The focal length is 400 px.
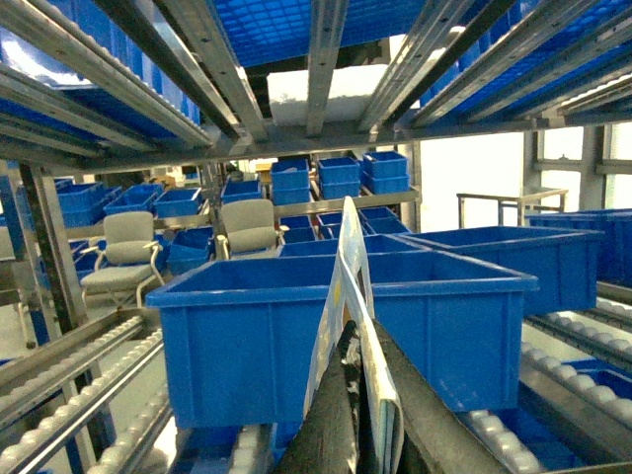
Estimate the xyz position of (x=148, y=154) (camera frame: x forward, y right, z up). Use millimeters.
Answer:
(1129, -502, 261)

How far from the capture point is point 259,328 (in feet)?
1.60

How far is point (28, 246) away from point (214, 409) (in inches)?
32.55

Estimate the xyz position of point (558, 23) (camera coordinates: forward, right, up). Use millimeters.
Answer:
(552, 327, 313)

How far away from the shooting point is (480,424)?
0.49 metres

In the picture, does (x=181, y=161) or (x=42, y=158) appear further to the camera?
(x=181, y=161)

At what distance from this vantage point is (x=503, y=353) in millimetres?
499

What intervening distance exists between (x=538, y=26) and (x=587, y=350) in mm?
567

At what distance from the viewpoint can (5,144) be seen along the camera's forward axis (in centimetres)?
82.8

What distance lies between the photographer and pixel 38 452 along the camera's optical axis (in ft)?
1.79

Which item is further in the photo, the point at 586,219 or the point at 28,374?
the point at 586,219

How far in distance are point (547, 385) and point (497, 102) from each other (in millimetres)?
692

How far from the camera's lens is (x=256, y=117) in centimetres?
88.8

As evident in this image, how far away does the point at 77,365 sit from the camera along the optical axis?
0.88 meters

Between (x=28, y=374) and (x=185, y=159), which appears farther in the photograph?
(x=185, y=159)

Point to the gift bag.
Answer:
[346,297]

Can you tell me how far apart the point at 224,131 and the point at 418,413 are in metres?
1.10

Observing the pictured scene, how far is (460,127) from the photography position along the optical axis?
3.876 ft
